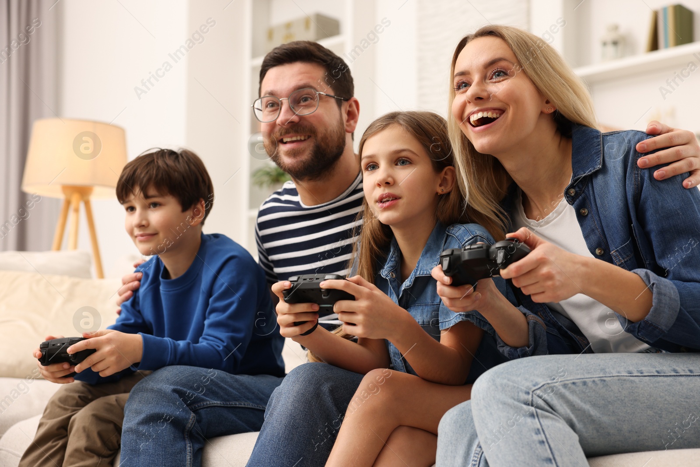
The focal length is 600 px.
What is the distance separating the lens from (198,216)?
5.37 ft

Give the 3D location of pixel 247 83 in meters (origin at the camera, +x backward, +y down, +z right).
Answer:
(-3.71, -0.93, -0.63)

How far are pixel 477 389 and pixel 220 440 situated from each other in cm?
64

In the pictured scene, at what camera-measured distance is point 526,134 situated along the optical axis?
1.12 meters

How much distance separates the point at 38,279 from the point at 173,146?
151 cm

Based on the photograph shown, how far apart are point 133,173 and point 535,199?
1023mm

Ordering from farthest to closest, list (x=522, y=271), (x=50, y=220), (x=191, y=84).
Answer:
(x=50, y=220)
(x=191, y=84)
(x=522, y=271)

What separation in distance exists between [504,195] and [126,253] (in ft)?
10.3

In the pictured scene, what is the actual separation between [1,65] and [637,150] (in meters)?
4.07

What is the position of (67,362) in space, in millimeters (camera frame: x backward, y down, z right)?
(-1256, 270, -591)

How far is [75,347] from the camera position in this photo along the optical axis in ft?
4.00

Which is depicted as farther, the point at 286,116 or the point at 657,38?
the point at 657,38

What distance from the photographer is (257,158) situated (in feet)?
12.1

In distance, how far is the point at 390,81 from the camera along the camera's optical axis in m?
3.23

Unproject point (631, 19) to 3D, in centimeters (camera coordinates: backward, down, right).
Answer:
(-253, -90, 119)

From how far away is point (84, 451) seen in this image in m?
1.25

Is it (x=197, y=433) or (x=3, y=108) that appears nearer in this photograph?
(x=197, y=433)

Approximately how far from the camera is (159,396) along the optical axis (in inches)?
48.3

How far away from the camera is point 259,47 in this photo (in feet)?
12.2

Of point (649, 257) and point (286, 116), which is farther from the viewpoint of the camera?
point (286, 116)

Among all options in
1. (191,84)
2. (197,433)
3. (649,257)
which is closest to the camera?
(649,257)

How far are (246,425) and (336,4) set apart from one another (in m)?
2.82

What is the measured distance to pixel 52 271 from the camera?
2.29 m
